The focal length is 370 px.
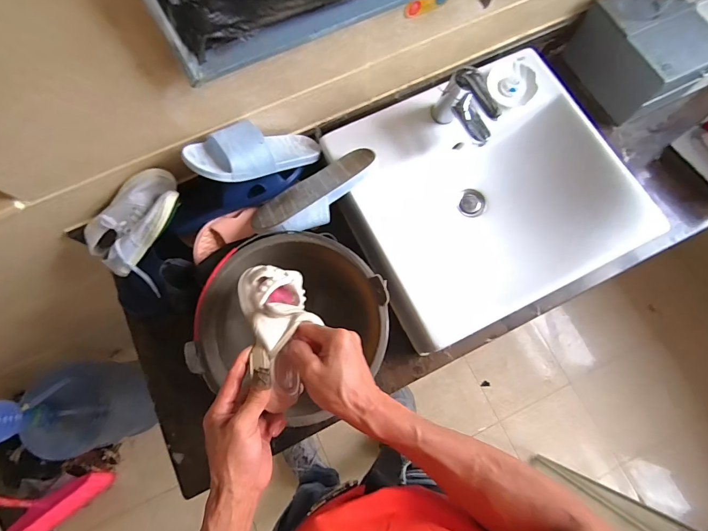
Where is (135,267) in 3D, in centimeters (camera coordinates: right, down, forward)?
(-39.6, 0.4, 66.9)

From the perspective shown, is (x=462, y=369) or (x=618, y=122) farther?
(x=462, y=369)

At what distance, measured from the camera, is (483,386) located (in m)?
1.323

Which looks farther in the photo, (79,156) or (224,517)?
(79,156)

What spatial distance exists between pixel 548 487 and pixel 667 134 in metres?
0.881

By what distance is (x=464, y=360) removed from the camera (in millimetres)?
1343

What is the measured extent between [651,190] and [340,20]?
2.523ft

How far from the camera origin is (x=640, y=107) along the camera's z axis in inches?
31.09

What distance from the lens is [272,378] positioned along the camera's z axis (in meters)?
0.418

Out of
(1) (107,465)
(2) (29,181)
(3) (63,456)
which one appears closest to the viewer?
(2) (29,181)

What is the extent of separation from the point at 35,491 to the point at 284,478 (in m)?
0.821

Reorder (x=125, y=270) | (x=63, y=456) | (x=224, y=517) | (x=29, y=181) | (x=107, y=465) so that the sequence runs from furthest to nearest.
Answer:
(x=107, y=465) → (x=63, y=456) → (x=125, y=270) → (x=29, y=181) → (x=224, y=517)

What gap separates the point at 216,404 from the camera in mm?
403

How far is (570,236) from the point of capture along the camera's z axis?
667 millimetres

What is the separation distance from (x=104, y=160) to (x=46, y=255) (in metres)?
0.500

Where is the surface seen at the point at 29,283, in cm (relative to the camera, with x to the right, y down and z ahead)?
(-83.4, 4.7, 94.8)

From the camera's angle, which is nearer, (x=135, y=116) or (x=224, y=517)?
(x=224, y=517)

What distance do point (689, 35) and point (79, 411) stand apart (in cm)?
168.6

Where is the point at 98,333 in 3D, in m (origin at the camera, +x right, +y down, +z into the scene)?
(-0.821, 0.219, 1.186)

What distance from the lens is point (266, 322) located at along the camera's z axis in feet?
1.432

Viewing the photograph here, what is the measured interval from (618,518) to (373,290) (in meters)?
1.266

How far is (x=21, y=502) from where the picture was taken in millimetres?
1064

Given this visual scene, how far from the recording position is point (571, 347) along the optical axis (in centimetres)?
140.3
